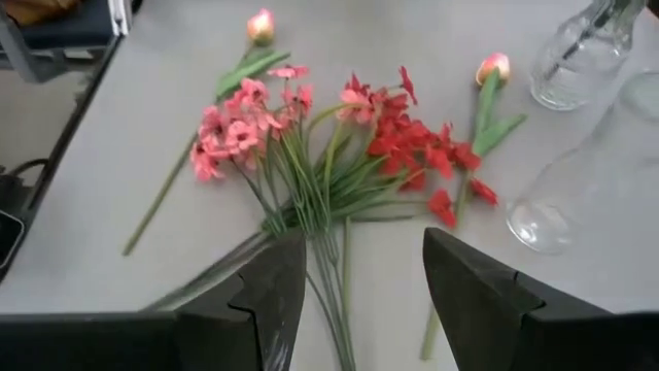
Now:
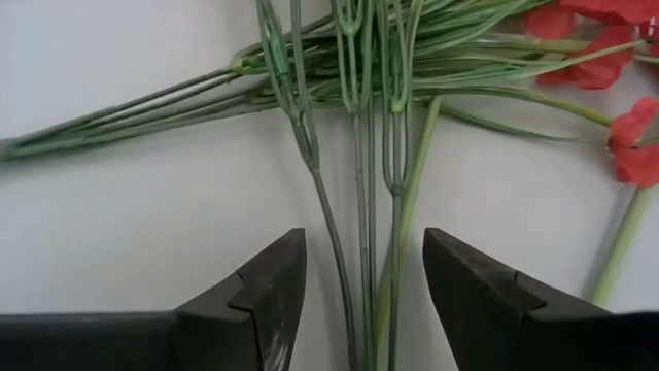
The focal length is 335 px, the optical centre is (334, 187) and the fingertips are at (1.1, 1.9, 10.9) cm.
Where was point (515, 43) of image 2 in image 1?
[378, 180]
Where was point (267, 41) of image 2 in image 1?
[268, 218]
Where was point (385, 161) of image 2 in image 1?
[330, 253]
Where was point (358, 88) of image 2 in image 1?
[309, 227]
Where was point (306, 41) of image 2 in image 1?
[283, 211]
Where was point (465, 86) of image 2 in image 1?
[359, 207]
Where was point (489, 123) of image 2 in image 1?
[375, 219]
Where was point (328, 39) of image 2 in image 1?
[292, 208]
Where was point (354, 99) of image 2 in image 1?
[308, 232]
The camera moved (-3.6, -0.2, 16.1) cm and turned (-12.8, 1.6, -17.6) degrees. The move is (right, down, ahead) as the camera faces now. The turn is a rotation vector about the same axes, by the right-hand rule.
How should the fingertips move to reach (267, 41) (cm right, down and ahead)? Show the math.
In image 1: (268, 218)
Lens distortion: small
With the camera's turn undone = (268, 218) rotated by (12.8, -1.6, 17.6) degrees = (263, 121)
Shift in y = 121 − 41 = 80 px
Pixels from centre = 121 − 187 = -66 px
Depth = (focal length × move down − pixels from centre × move ahead) ÷ shift = (335 × (-0.2) − (-66) × 16.1) ÷ 80 = (-67 − (-1062.6)) ÷ 80 = 995.6 ÷ 80 = 12.4 cm
Right of the camera = (x − centre x) × depth ÷ focal length = (267 − 334) × 12.4 ÷ 335 = -2.5 cm
Down from the camera = (y − centre y) × depth ÷ focal length = (41 − 187) × 12.4 ÷ 335 = -5.4 cm
Offset = (right, down, depth) − fingertips = (-2.5, -5.4, 12.4) − (1.1, 1.9, 10.9) = (-3.6, -7.3, 1.5) cm
Would the fingertips close on that exact spot? no
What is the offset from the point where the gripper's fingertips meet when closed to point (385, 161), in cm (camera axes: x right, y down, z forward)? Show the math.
In image 1: (330, 253)
Lens distortion: small
With the camera's turn undone = (330, 253) rotated by (12.8, -1.6, 17.6) degrees = (313, 173)
Shift in x = 313 − 385 = -72 px
Pixels from centre = 313 − 334 = -21 px
Depth = (focal length × move right − pixels from centre × move ahead) ÷ shift = (335 × (-3.6) − (-21) × 16.1) ÷ (-72) = (-1206 − (-338.1)) ÷ (-72) = -867.9 ÷ (-72) = 12.1 cm
Right of the camera = (x − centre x) × depth ÷ focal length = (385 − 334) × 12.1 ÷ 335 = 1.8 cm
Down from the camera = (y − centre y) × depth ÷ focal length = (161 − 187) × 12.1 ÷ 335 = -0.9 cm
Offset = (right, down, depth) − fingertips = (1.8, -0.9, 12.1) − (1.1, 1.9, 10.9) = (0.7, -2.8, 1.2) cm
Would the fingertips close on that exact spot? no
